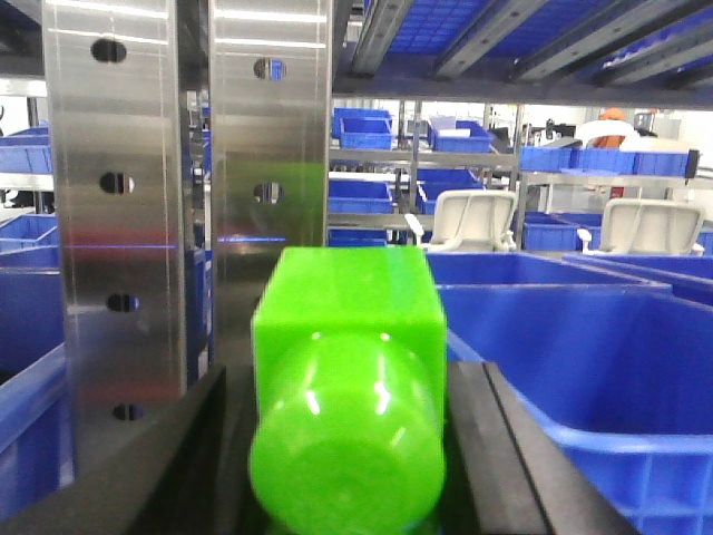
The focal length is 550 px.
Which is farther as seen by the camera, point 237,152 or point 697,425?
point 697,425

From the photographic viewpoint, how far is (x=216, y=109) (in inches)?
7.95

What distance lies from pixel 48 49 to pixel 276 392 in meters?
0.192

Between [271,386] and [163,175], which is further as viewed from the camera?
[163,175]

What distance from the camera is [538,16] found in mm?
719

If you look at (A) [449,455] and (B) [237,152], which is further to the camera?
(B) [237,152]

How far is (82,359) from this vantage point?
0.219m

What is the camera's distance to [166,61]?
0.194 metres

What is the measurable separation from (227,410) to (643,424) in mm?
624

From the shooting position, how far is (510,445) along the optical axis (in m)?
0.076

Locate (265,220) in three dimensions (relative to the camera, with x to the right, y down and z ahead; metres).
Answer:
(-0.031, -0.009, 0.217)

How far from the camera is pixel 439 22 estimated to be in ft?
2.424

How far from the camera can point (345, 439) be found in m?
0.076

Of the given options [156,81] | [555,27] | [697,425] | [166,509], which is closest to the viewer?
[166,509]

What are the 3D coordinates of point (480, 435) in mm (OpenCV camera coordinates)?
(19, 27, 78)

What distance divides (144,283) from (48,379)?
3.04 inches

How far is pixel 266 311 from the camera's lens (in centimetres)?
8.9

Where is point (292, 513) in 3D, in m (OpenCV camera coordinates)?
(-0.007, 0.039, 0.080)

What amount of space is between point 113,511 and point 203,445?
0.022 m

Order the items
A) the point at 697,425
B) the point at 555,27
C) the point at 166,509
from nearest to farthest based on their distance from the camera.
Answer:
the point at 166,509
the point at 697,425
the point at 555,27

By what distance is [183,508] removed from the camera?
3.19 inches

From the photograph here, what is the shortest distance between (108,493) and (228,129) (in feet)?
0.523

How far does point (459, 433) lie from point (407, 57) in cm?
87.9
